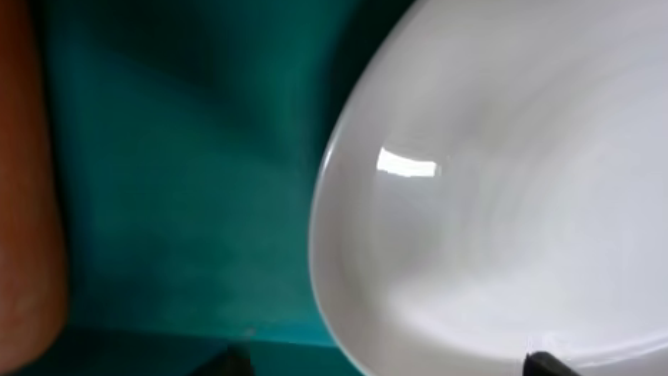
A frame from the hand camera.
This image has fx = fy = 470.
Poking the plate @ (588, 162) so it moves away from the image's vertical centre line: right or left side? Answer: left
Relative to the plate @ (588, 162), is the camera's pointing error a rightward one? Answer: no
